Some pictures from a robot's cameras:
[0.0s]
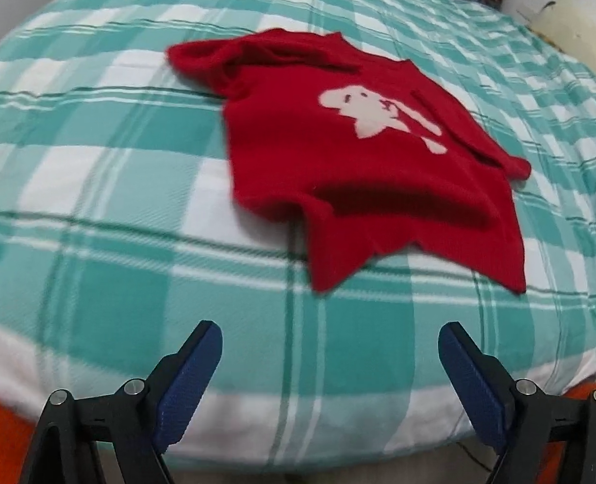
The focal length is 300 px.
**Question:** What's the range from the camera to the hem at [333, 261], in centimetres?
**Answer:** 20.7 centimetres.

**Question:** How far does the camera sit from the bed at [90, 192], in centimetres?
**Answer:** 19.4 centimetres.

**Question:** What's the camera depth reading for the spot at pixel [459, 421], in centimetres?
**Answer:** 22.1 centimetres.

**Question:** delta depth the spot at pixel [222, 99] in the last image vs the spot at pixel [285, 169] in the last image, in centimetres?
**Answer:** 3.7 centimetres.

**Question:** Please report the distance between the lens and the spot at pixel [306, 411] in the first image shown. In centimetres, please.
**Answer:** 17.6 centimetres.

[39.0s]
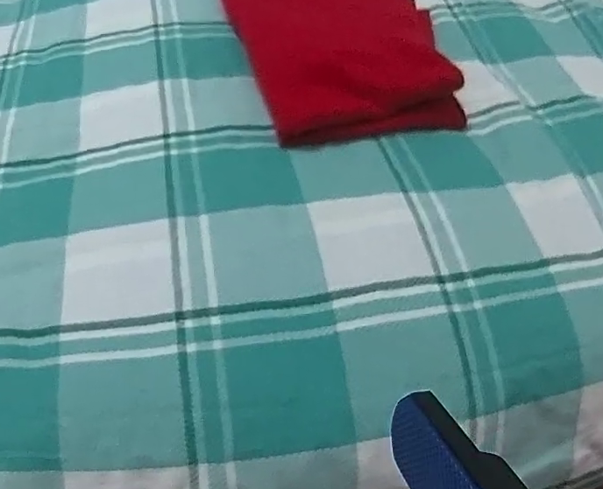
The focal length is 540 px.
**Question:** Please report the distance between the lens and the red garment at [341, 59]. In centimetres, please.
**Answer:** 45.6 centimetres.

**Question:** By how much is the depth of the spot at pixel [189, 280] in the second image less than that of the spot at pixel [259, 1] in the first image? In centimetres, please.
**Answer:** 6.7 centimetres.

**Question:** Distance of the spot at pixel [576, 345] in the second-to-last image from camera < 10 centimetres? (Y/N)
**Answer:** N.

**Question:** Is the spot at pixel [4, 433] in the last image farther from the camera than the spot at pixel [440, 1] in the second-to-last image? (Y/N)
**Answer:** N.

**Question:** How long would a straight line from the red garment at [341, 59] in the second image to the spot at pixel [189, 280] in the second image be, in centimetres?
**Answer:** 24.0 centimetres.

